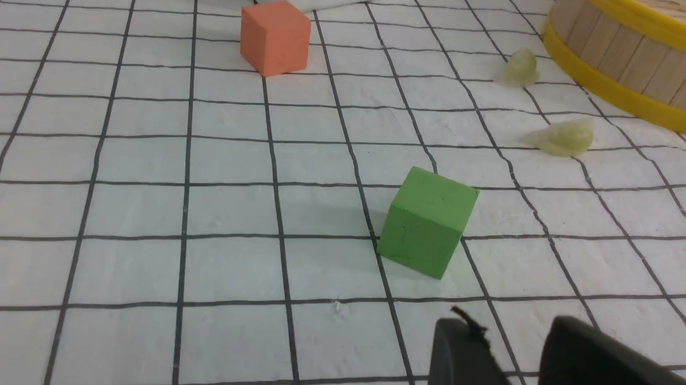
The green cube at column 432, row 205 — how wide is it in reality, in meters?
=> 0.035 meters
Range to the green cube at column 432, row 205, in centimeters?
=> 26.8 centimeters
